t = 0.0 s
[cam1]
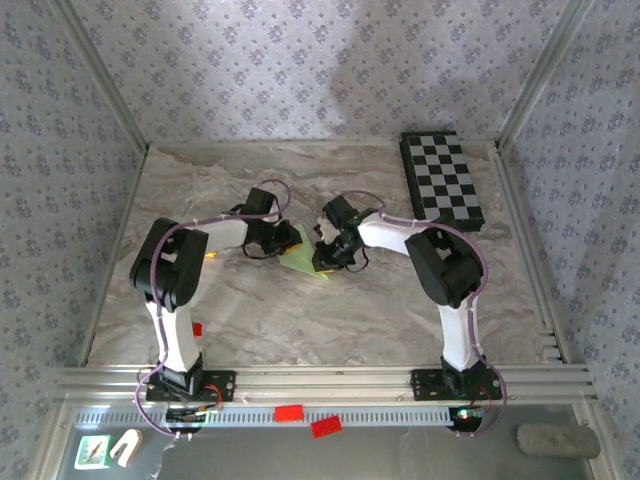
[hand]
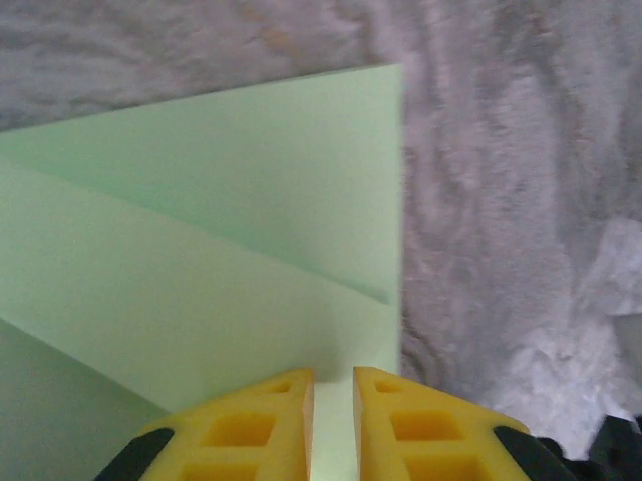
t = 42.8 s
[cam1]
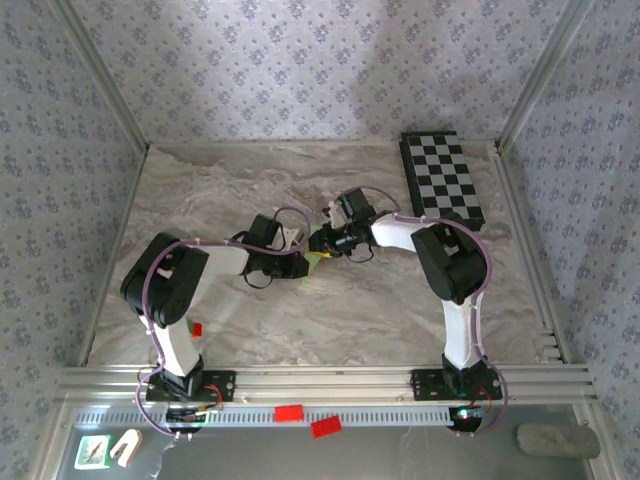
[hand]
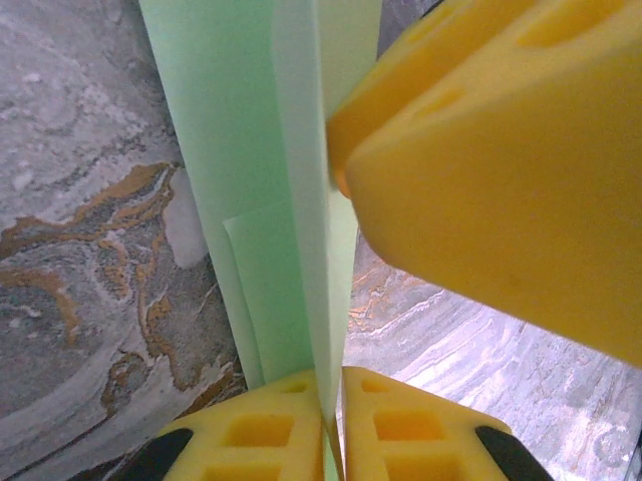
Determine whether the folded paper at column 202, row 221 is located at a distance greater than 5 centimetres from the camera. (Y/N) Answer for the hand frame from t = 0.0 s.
Y
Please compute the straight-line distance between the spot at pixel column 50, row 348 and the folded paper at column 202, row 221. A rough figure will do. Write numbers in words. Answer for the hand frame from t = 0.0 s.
Three centimetres
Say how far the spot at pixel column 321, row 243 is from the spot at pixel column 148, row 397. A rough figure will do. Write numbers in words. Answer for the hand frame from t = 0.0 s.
Five centimetres
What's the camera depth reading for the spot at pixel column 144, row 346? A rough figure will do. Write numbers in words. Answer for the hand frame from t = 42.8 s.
Seven centimetres
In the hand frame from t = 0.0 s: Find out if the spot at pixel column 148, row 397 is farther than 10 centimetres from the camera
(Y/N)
N
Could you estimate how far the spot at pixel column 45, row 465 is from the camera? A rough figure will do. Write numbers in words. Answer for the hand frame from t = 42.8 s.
Six centimetres
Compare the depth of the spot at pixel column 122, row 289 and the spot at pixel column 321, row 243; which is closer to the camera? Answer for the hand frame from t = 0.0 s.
The spot at pixel column 122, row 289
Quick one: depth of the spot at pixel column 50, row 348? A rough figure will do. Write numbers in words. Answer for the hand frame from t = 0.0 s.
Six centimetres
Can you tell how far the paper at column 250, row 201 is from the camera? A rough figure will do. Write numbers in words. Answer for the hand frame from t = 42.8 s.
Eight centimetres
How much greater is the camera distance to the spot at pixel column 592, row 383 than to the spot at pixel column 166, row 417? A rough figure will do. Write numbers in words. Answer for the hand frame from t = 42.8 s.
Sixteen centimetres
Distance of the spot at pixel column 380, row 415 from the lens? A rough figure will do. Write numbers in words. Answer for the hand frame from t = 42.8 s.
Seven centimetres
